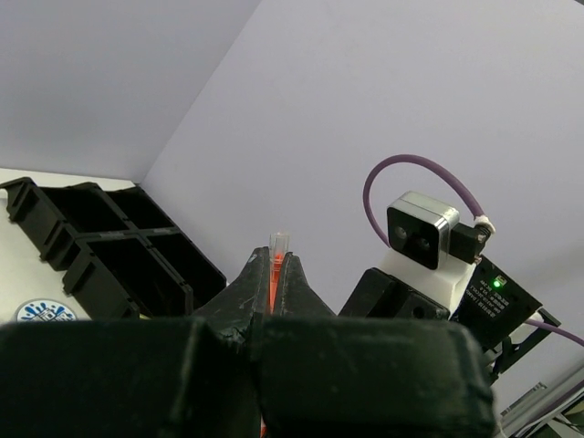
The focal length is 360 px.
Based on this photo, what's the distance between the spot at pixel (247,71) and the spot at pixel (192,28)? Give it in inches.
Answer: about 6.1 inches
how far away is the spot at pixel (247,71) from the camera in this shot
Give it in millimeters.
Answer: about 854 millimeters
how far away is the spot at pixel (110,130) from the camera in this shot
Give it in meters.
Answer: about 0.770 meters
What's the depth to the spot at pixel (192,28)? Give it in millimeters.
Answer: about 746 millimeters
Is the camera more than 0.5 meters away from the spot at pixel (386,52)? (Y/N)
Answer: Y
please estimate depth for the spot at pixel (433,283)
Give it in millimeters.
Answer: about 232 millimeters
